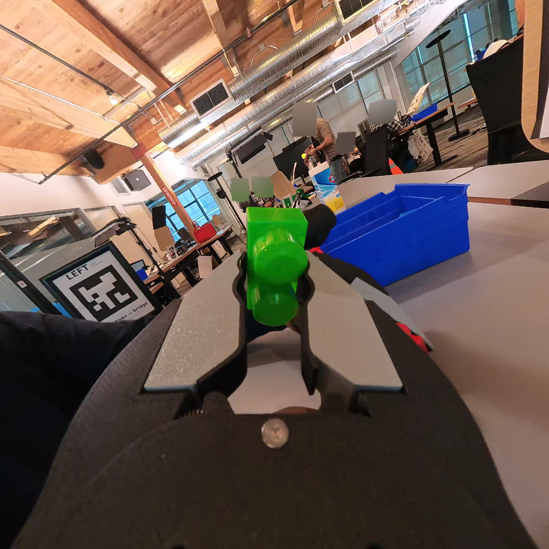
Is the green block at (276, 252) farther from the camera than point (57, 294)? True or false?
False

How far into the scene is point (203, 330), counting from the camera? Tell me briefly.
7.9 centimetres from the camera.

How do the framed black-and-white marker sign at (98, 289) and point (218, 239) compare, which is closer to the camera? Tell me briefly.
The framed black-and-white marker sign at (98, 289) is the nearer one.

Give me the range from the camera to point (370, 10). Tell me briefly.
Somewhere near 348.0 centimetres.

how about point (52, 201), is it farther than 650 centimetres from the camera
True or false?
False

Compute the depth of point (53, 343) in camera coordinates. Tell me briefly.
Point (53, 343) sits about 35.1 centimetres away.

